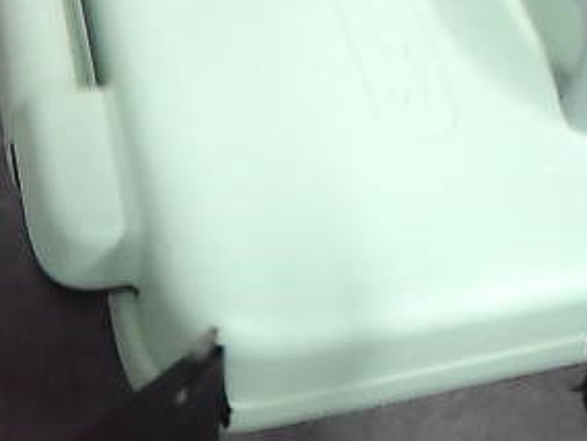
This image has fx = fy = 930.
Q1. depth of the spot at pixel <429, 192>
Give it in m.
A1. about 0.262 m

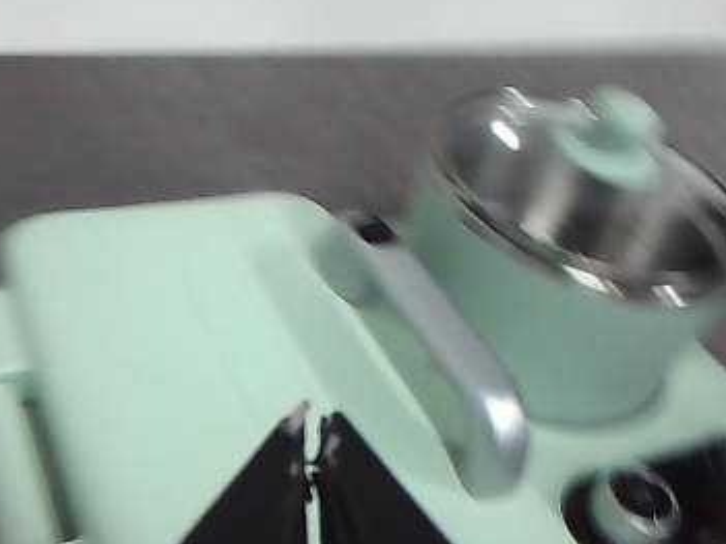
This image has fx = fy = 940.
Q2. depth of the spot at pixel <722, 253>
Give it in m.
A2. about 0.470 m

